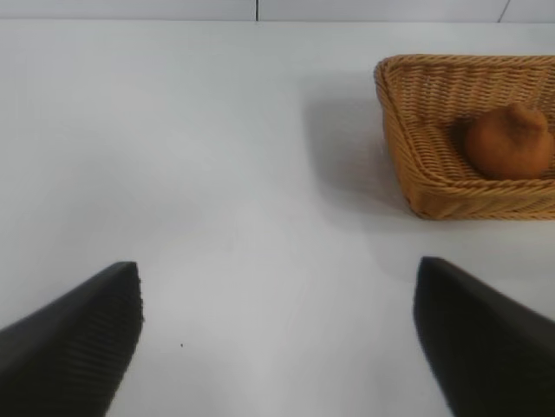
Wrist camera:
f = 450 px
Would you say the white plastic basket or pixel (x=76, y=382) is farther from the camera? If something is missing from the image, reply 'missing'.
missing

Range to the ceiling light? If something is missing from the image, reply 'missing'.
missing

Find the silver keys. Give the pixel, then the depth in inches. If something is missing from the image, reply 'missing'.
missing

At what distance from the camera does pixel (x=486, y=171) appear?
18.6 inches

